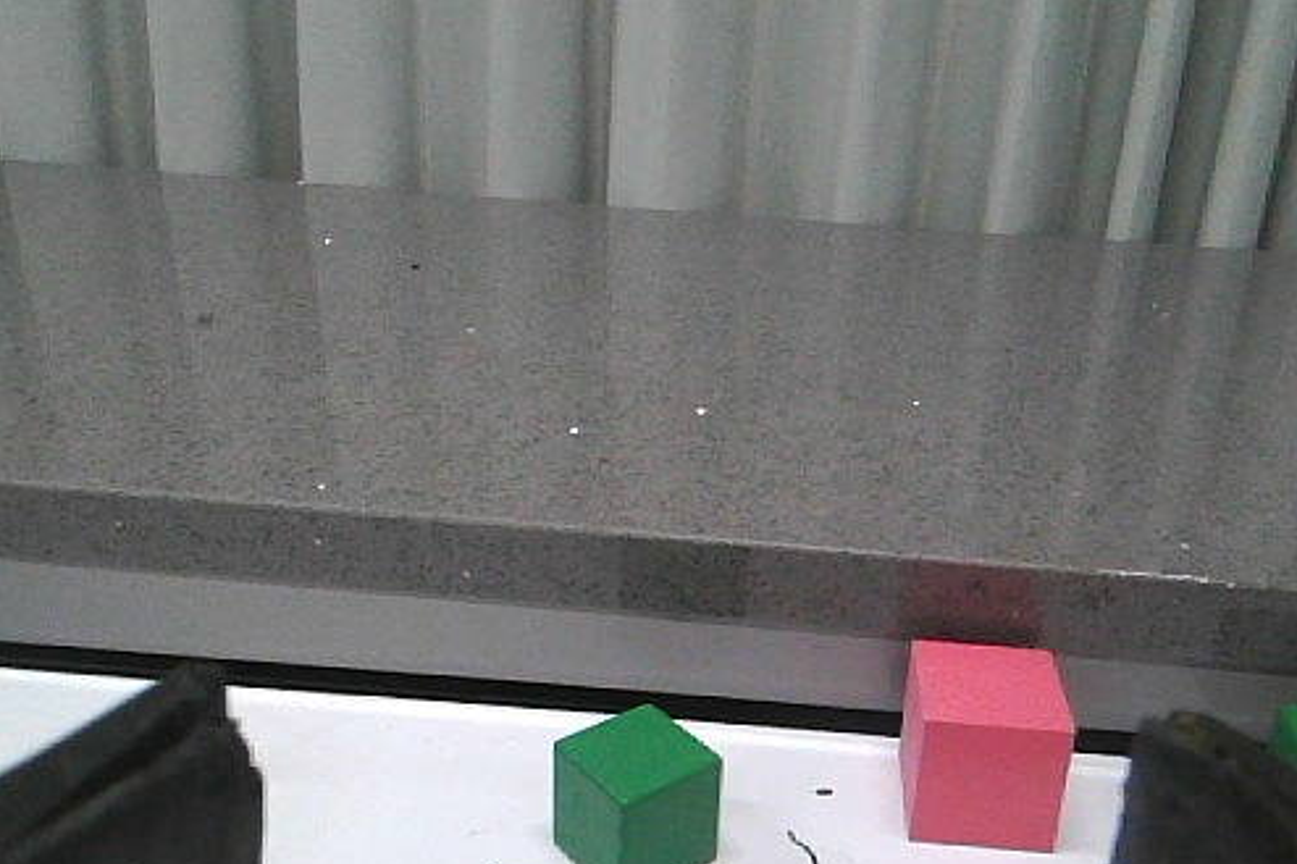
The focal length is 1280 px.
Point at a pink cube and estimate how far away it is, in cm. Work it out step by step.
Pixel: (988, 715)
Edges: (979, 843), (995, 647)
Apparent size = √((995 - 979)² + (843 - 647)²) = 197 px
True size ≈ 8.1 cm
Depth = focal length × true size / apparent size = 1280 × 8.1 / 197 = 52.6 cm
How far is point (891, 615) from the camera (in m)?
0.57
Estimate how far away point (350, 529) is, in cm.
57.0
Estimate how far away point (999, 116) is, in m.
1.10
